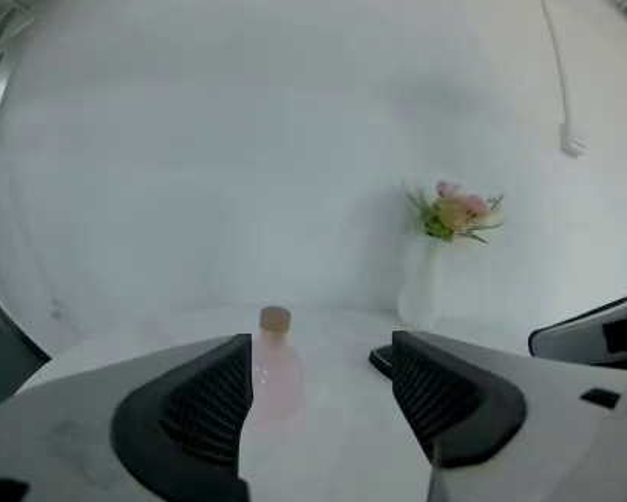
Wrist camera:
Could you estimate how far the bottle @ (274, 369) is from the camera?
8.6 in
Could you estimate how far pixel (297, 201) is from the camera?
21.1 in
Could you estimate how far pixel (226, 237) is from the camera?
22.2 in
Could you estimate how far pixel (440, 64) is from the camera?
17.8 in
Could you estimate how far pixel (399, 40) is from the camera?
17.8 in
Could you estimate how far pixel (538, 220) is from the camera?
19.0 in
